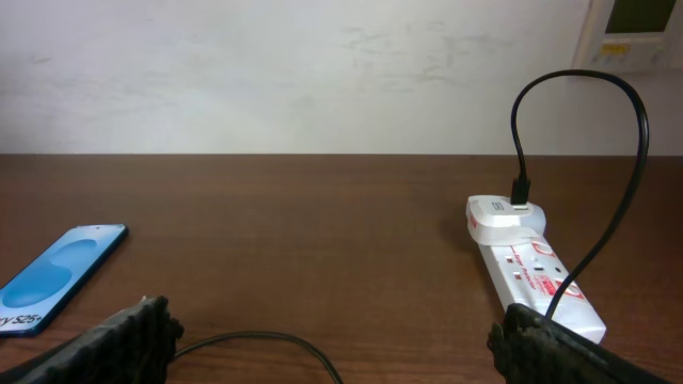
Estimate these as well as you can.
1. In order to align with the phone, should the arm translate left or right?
left
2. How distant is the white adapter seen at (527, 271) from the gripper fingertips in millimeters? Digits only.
284
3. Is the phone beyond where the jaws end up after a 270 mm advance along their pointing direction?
no
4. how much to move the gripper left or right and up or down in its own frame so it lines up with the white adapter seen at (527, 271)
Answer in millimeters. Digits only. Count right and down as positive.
173, 127
